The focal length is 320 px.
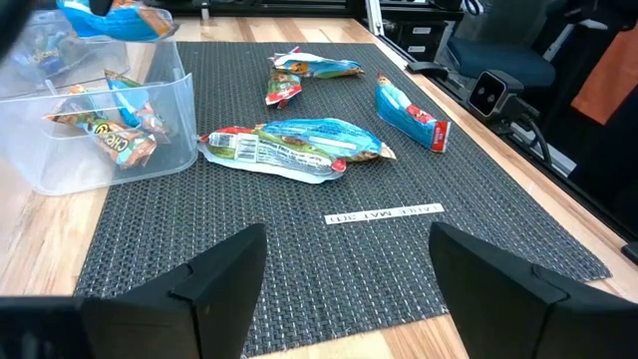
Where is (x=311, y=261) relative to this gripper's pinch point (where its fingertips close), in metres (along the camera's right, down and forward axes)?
(-0.017, 0.036, 0.115)

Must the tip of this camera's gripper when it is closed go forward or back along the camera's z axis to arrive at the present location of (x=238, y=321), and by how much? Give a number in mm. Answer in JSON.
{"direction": "back", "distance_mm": 28}

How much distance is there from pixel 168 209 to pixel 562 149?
7.223 ft

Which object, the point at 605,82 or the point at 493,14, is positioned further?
the point at 493,14

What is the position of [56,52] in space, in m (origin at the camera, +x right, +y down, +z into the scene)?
(-0.294, -0.145, 0.354)

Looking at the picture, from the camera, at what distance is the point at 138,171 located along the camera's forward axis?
0.261 m

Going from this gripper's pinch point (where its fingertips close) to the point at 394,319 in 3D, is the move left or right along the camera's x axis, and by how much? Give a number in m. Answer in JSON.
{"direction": "right", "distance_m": 0.035}

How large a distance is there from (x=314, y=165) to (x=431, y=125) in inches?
5.43

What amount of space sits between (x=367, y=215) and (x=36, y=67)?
0.386 meters

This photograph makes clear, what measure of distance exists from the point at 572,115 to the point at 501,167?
187.9cm

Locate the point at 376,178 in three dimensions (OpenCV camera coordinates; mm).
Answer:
(51, -4, 299)

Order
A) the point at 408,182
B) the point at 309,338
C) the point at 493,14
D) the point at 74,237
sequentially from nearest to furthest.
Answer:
the point at 309,338, the point at 74,237, the point at 408,182, the point at 493,14

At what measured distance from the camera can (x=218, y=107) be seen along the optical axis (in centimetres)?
36.7

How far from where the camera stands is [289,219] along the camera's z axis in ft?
0.822

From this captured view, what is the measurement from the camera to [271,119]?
0.357 meters

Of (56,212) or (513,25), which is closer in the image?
(56,212)

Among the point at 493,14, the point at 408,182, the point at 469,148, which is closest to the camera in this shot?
the point at 408,182

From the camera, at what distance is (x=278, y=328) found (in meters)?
0.188

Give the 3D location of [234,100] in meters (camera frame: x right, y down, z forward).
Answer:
(-0.103, -0.098, 0.382)

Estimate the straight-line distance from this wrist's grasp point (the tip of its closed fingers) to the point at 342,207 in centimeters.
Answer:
15.7

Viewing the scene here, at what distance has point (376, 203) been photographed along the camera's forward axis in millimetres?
274

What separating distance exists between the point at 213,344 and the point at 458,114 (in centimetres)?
41.5

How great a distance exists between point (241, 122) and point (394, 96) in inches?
6.79

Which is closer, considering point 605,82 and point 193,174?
point 193,174

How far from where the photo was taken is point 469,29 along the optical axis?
71.42 inches

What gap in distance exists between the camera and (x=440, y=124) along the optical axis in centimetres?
32.4

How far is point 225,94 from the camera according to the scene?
39.0 cm
